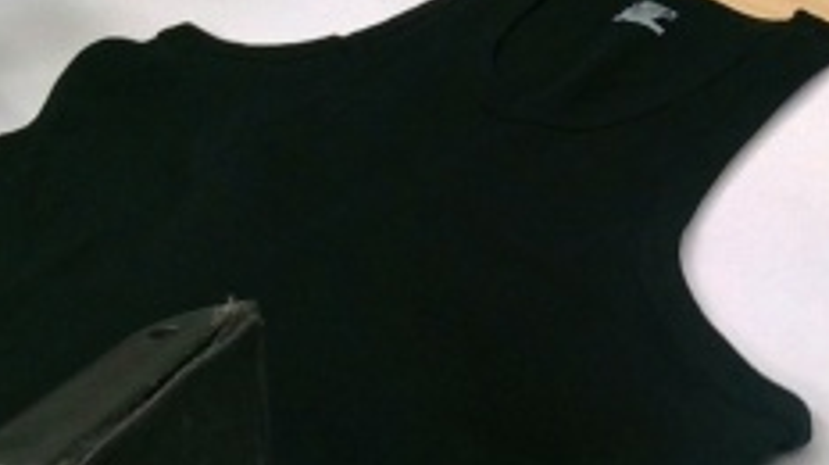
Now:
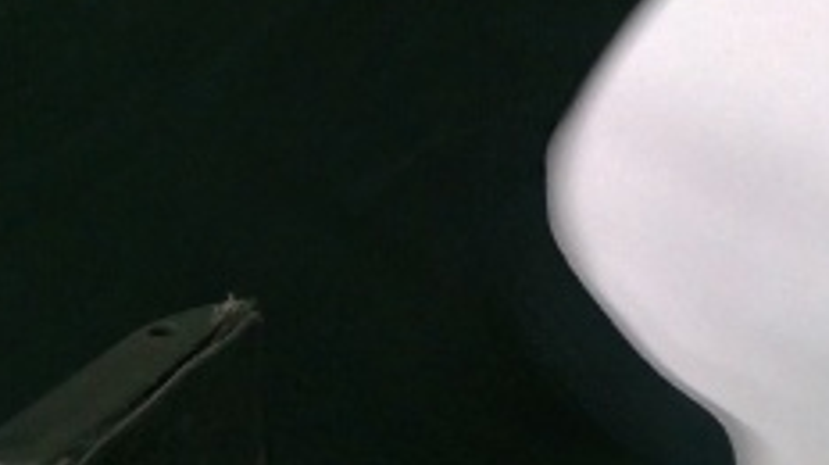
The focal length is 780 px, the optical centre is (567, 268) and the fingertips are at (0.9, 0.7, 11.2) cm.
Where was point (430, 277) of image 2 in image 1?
[610, 311]
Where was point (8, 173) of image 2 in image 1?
[296, 222]
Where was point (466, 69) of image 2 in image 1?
[622, 189]
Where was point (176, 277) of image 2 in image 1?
[433, 300]
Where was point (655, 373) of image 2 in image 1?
[758, 373]
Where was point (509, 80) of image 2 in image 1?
[652, 199]
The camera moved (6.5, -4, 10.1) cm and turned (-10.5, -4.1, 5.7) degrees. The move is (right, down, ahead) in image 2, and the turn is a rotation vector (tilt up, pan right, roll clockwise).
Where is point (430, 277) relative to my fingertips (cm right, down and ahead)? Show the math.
In image 1: (610, 311)
Lens distortion: small
With the camera's turn undone = (610, 311) rotated by (10.5, 4.1, -5.7) degrees = (664, 160)
Shift in x = 664 - 430 = 234 px
Pixels from centre = 664 - 567 = 97 px
Depth = (focal length * move right - pixels from centre * move ahead) / shift = (780 * 6.5 - 97 * 10.1) / 234 = (5070 - 979.7) / 234 = 4090.3 / 234 = 17.5 cm
Right of the camera = (x - centre x) * depth / focal length = (430 - 567) * 17.5 / 780 = -3.1 cm
Down from the camera = (y - centre y) * depth / focal length = (277 - 268) * 17.5 / 780 = 0.2 cm
Offset = (right, down, depth) - fingertips = (-3.1, 0.2, 17.5) - (0.9, 0.7, 11.2) = (-4.0, -0.5, 6.3) cm
Between the fingers? no
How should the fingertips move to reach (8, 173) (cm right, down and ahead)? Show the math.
In image 1: (296, 222)
Lens distortion: small
With the camera's turn undone = (296, 222) rotated by (10.5, 4.1, -5.7) degrees = (341, 103)
Shift in x = 341 - 8 = 333 px
Pixels from centre = 341 - 567 = -226 px
Depth = (focal length * move right - pixels from centre * move ahead) / shift = (780 * 6.5 - (-226) * 10.1) / 333 = (5070 - (-2282.6)) / 333 = 7352.6 / 333 = 22.1 cm
Right of the camera ≈ -16.0 cm
Down from the camera ≈ -2.7 cm
Offset = (right, down, depth) - fingertips = (-16.0, -2.7, 22.1) - (0.9, 0.7, 11.2) = (-16.9, -3.4, 10.9) cm
Between the fingers? no
